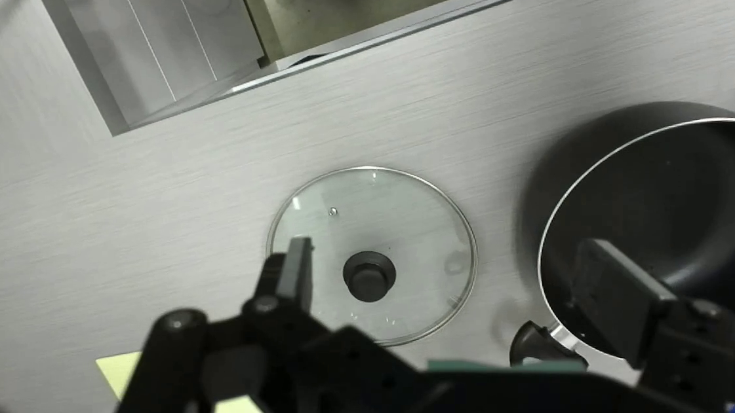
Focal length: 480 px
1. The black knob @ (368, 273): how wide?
6 cm.
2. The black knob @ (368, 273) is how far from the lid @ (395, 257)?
7 cm.
